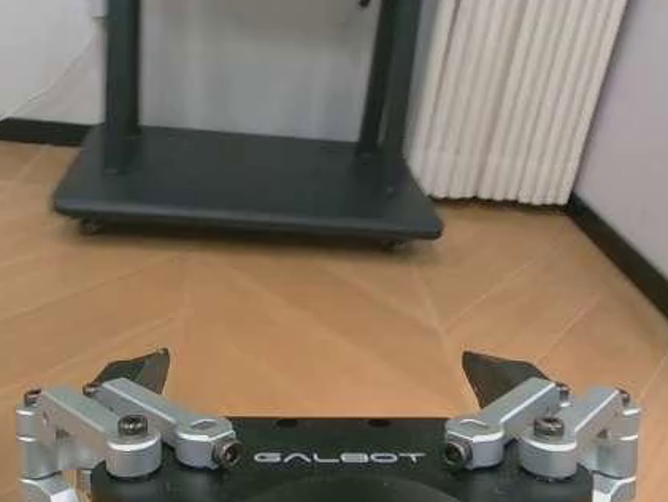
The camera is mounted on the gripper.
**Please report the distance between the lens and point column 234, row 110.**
~142.7cm

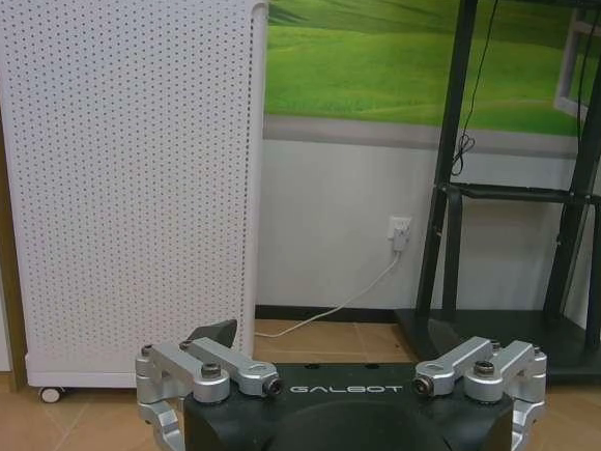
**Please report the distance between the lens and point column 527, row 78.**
~142.0cm

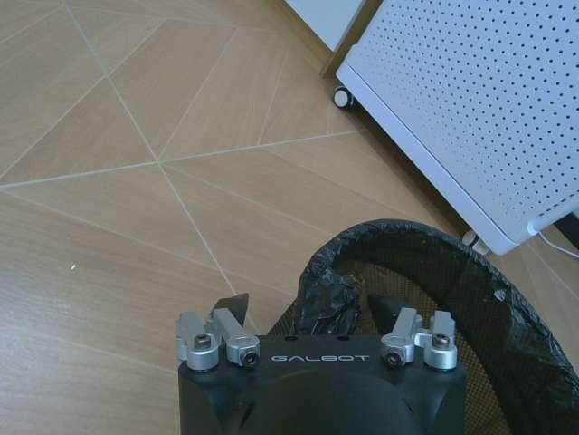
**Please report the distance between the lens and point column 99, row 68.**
~60.4cm

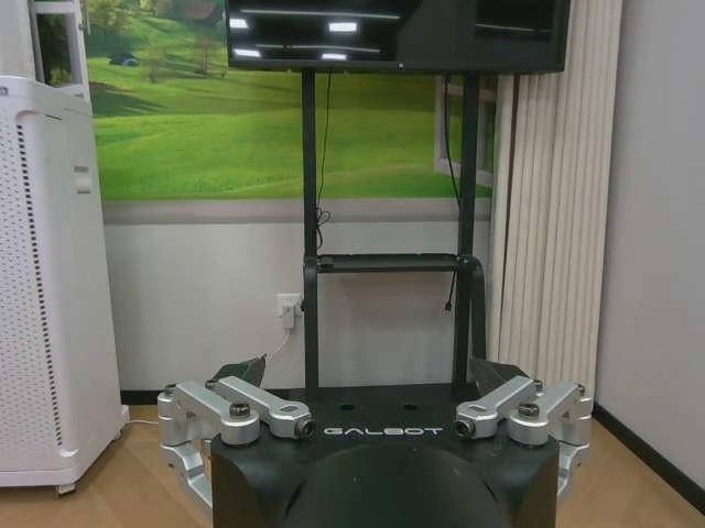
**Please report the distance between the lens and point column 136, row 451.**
~134.8cm

